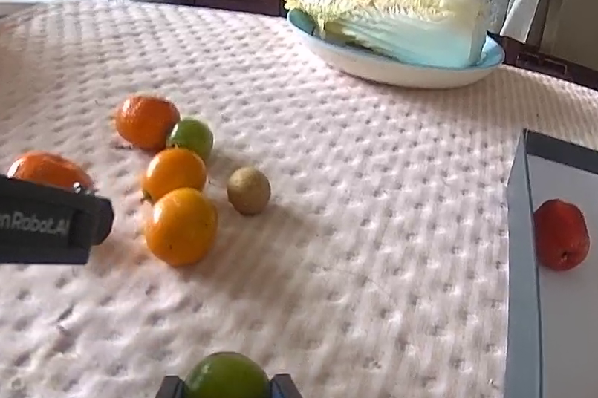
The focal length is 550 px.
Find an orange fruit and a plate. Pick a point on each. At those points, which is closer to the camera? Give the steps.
Orange fruit: at (183, 225), depth ≈ 24.1 cm
Plate: at (364, 64), depth ≈ 40.3 cm
Comparison: 24.1 < 40.3
Answer: orange fruit
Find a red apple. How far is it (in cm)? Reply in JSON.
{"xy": [562, 235], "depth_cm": 23.5}
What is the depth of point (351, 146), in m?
0.346
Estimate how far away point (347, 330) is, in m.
0.226
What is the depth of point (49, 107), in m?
0.389
